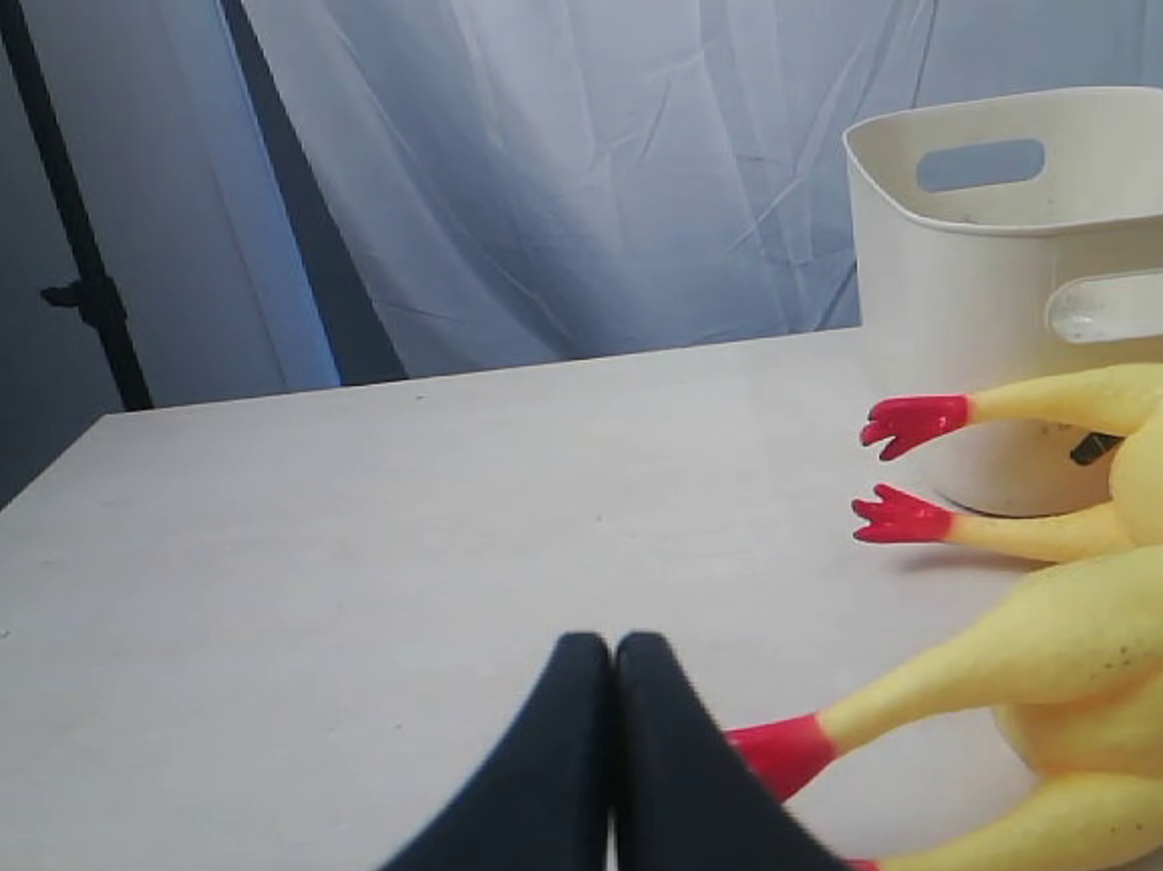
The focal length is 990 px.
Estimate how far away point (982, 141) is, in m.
0.59
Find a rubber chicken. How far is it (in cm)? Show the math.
Pixel: (1111, 664)
Edge pixels: (982, 620), (1111, 866)
Apparent size = √((1111 - 982)² + (866 - 620)²) = 278 px
Physical size ≈ 8.3 cm
Depth = focal length · physical size / apparent size = 990 · 8.3 / 278 = 29.6 cm
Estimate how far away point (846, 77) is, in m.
0.74
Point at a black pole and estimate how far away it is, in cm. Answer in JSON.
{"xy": [99, 302], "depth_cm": 79.6}
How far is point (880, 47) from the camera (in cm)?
72.9
